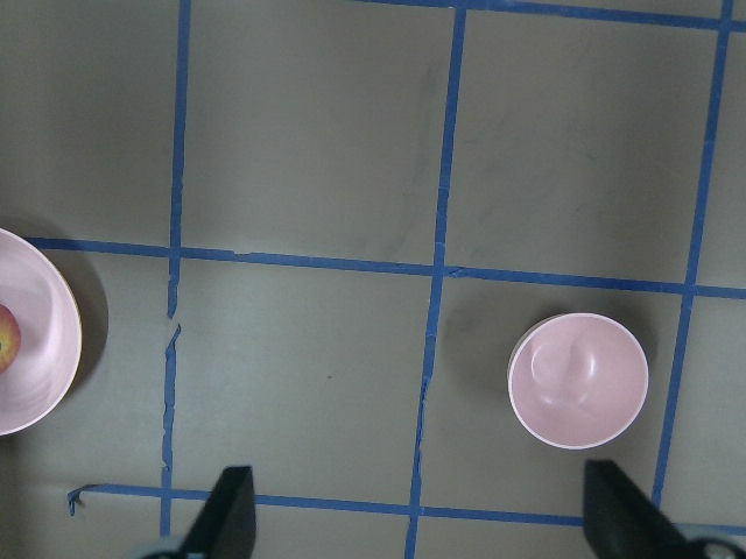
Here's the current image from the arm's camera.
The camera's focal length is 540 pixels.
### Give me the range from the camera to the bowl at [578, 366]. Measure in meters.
0.510 m or so.

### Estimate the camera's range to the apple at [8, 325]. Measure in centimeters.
The camera is 47.5 cm from the apple at [8, 325].

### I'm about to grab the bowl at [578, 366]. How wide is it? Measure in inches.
My estimate is 4.7 in.

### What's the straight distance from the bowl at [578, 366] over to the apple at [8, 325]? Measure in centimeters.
About 51.8 cm apart.

